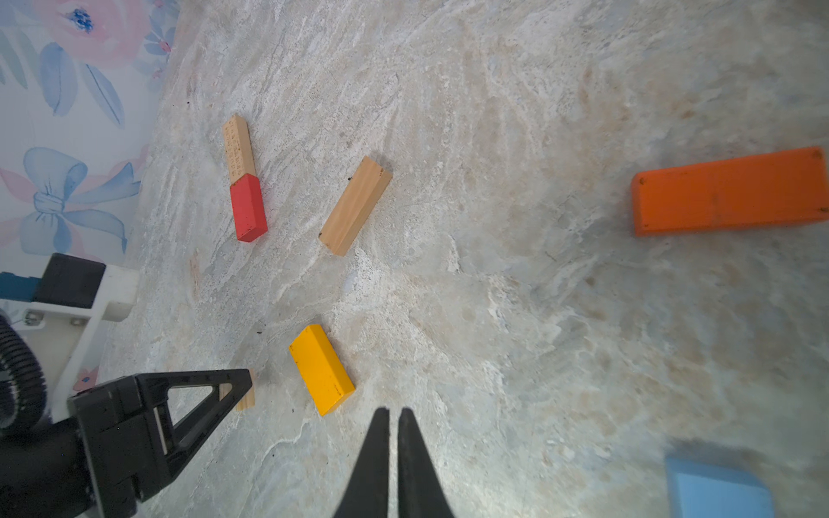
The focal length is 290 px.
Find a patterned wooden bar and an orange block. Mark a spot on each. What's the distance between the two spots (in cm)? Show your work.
Patterned wooden bar: pixel (237, 147), depth ≈ 31.6 cm
Orange block: pixel (731, 197), depth ≈ 13.4 cm
Difference across the image ≈ 33.9 cm
Depth difference = 31.6 − 13.4 = 18.2 cm
Distance = √(difference across the image² + depth difference²) = √(33.9² + 18.2²) = 38.5 cm
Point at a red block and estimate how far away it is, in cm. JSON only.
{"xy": [248, 213], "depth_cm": 29.4}
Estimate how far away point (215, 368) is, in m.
0.310
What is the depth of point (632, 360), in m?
0.155
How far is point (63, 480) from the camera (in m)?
0.150
